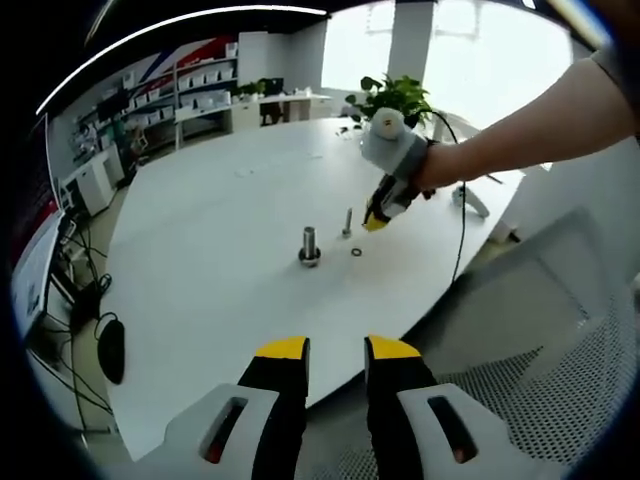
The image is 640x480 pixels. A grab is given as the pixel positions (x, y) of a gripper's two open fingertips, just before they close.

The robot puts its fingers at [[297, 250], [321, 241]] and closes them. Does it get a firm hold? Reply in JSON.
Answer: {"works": true}

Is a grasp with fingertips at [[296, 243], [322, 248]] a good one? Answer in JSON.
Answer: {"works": true}

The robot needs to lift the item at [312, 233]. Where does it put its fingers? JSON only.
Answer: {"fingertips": [[299, 246], [320, 245]]}

